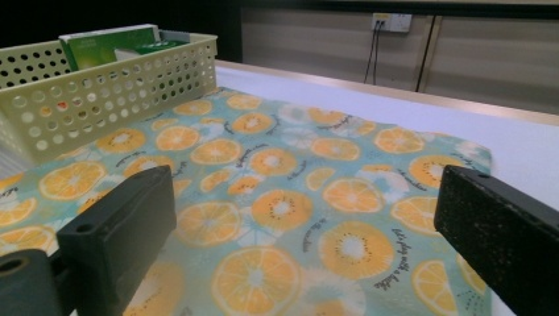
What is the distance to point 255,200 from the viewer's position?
0.768ft

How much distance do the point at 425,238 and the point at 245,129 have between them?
0.712 ft

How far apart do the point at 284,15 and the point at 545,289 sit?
178.1 centimetres

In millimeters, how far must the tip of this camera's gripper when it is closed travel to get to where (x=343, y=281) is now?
93

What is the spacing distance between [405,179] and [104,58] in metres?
0.45

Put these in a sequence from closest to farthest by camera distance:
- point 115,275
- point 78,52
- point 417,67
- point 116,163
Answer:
point 115,275
point 116,163
point 78,52
point 417,67

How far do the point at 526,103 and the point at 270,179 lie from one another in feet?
4.95

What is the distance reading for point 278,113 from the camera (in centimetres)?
36.5

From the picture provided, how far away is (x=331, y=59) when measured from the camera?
161.3cm

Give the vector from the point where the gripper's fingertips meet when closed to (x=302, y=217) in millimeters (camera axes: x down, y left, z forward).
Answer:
(39, -9, 102)

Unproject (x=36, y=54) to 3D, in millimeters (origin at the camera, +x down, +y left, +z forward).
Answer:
(-154, 363, 425)

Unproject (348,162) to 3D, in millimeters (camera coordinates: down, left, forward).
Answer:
(5, -67, 275)

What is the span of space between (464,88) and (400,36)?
39.5cm

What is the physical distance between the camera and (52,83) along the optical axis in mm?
272

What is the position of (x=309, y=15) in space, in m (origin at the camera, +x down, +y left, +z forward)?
(-0.777, -0.165, 1.555)

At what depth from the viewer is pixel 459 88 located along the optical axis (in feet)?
4.46

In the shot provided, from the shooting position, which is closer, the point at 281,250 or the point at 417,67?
the point at 281,250

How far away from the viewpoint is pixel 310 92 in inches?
16.85

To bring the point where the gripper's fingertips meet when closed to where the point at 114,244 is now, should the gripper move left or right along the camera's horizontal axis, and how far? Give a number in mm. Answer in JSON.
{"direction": "left", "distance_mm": 43}

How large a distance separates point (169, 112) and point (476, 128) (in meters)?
0.38

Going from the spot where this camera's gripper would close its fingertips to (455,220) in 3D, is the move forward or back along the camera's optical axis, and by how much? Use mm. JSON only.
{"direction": "back", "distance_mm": 29}

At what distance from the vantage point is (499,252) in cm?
6.9

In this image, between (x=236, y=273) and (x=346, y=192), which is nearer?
(x=236, y=273)

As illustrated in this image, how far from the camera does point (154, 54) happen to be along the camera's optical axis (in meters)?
0.35

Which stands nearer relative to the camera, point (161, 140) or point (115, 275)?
point (115, 275)

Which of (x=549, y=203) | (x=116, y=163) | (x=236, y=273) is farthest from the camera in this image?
(x=116, y=163)

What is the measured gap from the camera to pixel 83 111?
305mm
